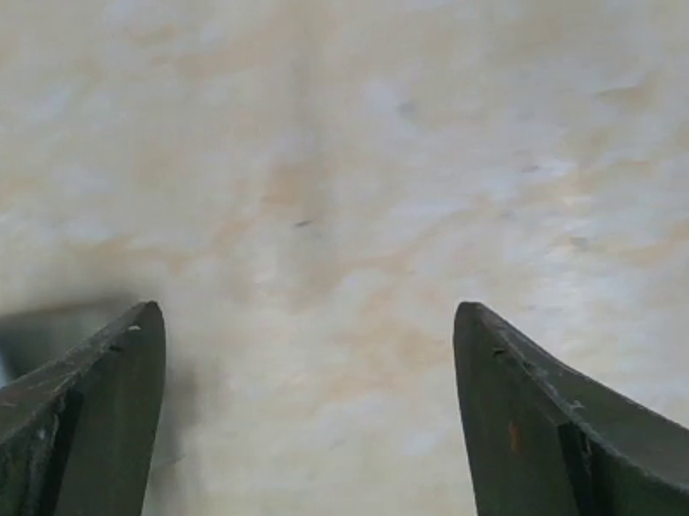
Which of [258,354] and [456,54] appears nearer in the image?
[456,54]

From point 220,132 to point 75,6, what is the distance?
0.076 meters

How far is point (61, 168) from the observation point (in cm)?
29.6

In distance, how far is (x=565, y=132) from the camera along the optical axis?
286 mm

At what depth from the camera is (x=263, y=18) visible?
0.929 feet

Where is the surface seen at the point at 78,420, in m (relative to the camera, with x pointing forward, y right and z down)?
(0.095, -0.034, 0.020)

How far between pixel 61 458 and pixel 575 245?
9.48 inches

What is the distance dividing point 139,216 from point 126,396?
191 millimetres

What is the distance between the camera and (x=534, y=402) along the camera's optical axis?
9.6cm

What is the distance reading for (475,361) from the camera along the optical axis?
131 millimetres

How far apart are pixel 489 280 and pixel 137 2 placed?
176 millimetres

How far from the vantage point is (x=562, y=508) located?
0.282ft

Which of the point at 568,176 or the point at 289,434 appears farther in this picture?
the point at 289,434

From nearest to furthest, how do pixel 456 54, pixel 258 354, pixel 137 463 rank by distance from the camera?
pixel 137 463 → pixel 456 54 → pixel 258 354

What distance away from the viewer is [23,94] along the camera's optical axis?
0.957 ft

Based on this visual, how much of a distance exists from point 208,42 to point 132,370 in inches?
7.67

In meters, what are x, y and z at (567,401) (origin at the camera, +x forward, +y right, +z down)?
(0.096, 0.028, 0.018)

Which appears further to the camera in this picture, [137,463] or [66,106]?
[66,106]

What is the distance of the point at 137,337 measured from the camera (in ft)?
0.405

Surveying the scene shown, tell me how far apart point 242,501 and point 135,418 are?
0.683 feet

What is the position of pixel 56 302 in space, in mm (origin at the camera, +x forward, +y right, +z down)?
(306, -119, 18)

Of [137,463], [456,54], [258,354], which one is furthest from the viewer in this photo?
[258,354]

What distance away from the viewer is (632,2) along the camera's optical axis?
27.7cm
